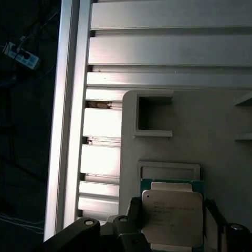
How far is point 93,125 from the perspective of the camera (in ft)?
0.688

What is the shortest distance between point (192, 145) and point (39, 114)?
100.6cm

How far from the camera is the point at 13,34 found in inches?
44.65

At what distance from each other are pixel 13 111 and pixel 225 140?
115.5cm

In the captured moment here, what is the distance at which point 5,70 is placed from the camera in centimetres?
113.2

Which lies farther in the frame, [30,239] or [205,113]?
[30,239]

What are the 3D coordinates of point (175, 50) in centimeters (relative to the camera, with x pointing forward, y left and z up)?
(20.5, -4.8, 7.3)

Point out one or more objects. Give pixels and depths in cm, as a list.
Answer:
- grey fixture plate (210, 121): 18.8 cm
- slatted aluminium table (168, 52): 20.7 cm
- cpu (173, 215): 13.8 cm

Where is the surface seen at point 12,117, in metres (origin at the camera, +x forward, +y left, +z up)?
(1.100, 0.620, 0.045)

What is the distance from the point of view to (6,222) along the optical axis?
3.477 ft

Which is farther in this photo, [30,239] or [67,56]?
[30,239]

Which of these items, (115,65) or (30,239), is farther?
(30,239)

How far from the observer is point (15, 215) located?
3.433ft

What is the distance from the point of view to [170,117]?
7.70 inches

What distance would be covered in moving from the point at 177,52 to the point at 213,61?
0.034 m

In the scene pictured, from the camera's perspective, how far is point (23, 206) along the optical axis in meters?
1.039

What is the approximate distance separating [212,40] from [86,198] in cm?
19.6

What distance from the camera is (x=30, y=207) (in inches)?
40.47
